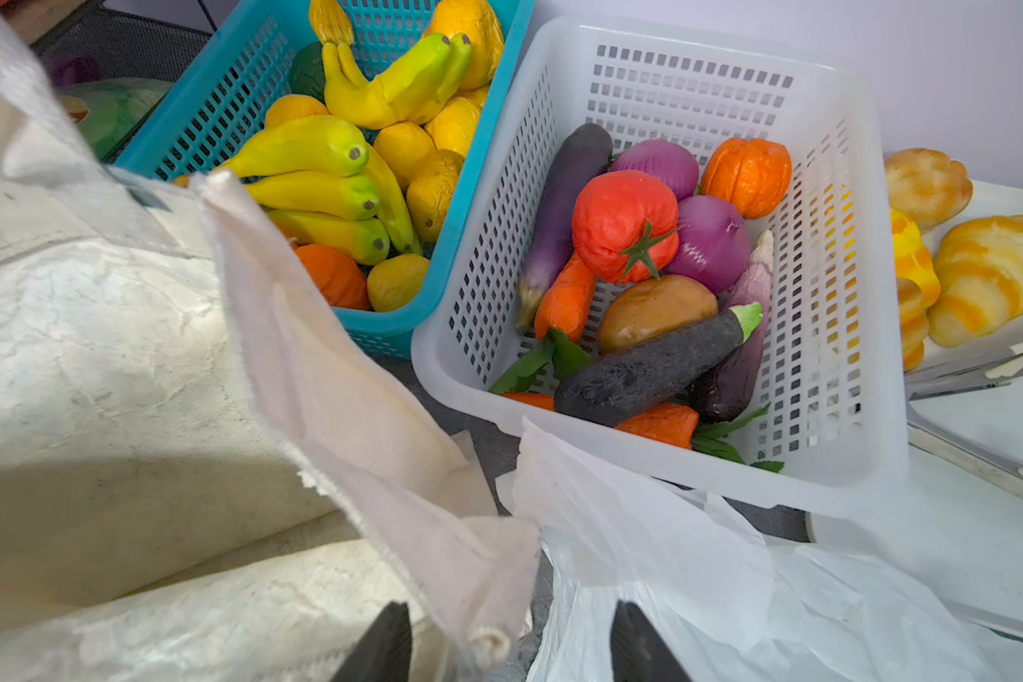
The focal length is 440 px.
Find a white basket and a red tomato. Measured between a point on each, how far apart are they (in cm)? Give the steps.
White basket: pixel (860, 284), depth: about 27.4 cm
Red tomato: pixel (623, 224), depth: about 29.5 cm
Offset across the image: about 14.9 cm
Depth offset = 29.5 - 27.4 = 2.1 cm
Straight-line distance = sqrt(offset across the image^2 + depth offset^2) = sqrt(14.9^2 + 2.1^2) = 15.0 cm
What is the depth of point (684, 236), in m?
0.33
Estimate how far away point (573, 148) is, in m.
0.39
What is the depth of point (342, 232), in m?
0.33
